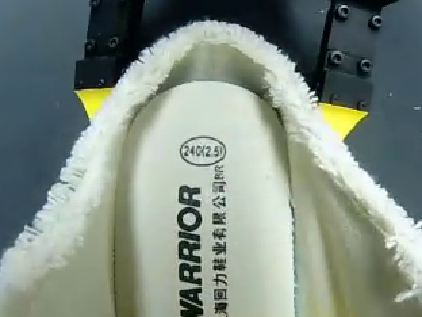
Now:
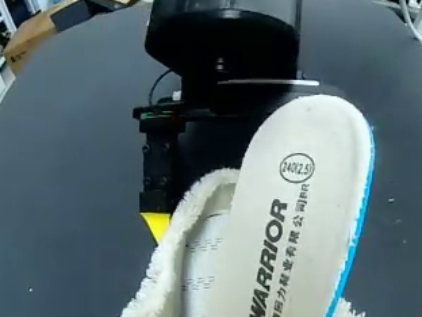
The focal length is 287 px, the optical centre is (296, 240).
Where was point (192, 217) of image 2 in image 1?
[149, 85]
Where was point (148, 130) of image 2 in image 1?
out of view
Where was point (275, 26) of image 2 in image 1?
moved
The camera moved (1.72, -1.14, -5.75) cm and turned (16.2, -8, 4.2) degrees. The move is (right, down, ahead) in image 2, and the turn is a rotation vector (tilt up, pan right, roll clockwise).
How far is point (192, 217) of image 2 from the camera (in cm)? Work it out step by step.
Same point in image 1: (149, 85)
Lens distortion: too large to triangulate
Estimated depth ~ 14.9 cm
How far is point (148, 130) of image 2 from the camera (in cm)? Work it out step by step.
Same point in image 1: out of view, so can't triangulate
Estimated depth ~ 15.3 cm
